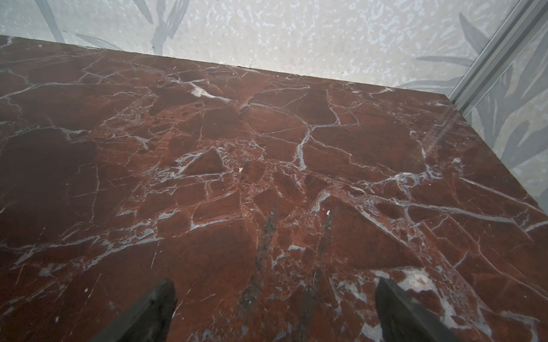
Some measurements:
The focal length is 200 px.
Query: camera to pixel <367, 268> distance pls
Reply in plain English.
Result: From the viewpoint of this photo, pixel <367, 268> is 6.7 in away.
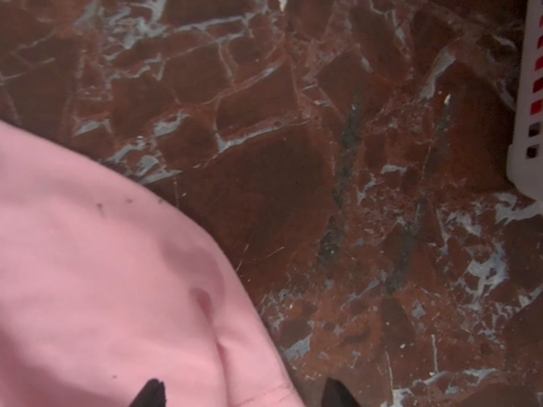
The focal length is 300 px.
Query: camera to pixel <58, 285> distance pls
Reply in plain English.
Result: From the viewpoint of this photo, pixel <58, 285> is 5.1 in away.
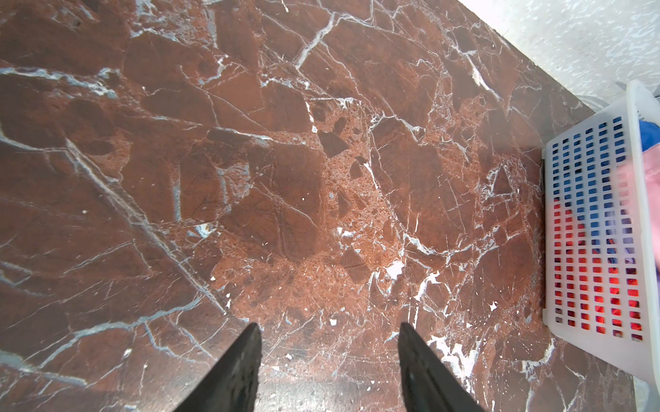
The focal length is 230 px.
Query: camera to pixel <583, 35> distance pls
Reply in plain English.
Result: From the viewpoint of this photo, pixel <583, 35> is 15.4 in away.
